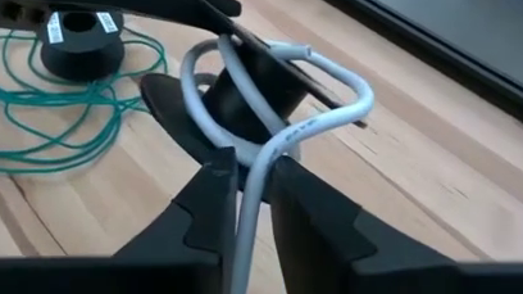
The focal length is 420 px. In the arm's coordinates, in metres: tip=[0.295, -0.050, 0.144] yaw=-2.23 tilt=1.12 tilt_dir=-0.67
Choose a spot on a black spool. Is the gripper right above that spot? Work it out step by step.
Black spool: at (227, 105)
Where the gripper would land: below the picture
Offset right in the picture ~ -0.007 m
Offset up in the picture ~ 0.026 m
Picture right, in the arm's axes = (cos(yaw), sin(yaw)) = (cos(-2.23), sin(-2.23)) = (-0.612, -0.790)
Picture up, in the arm's axes = (-sin(yaw), cos(yaw)) = (0.790, -0.612)
Move = offset right * picture right + offset up * picture up = -0.007 * (-0.612, -0.790) + 0.026 * (0.790, -0.612) = (0.025, -0.010) m
Target = tip + move = (0.295, -0.050) + (0.025, -0.010) = (0.320, -0.060) m
Length of the move = sqrt(0.025**2 + (-0.010)**2) = 0.027 m
Lined up (within 0.02 m)? 0.027 >= 0.02, so no
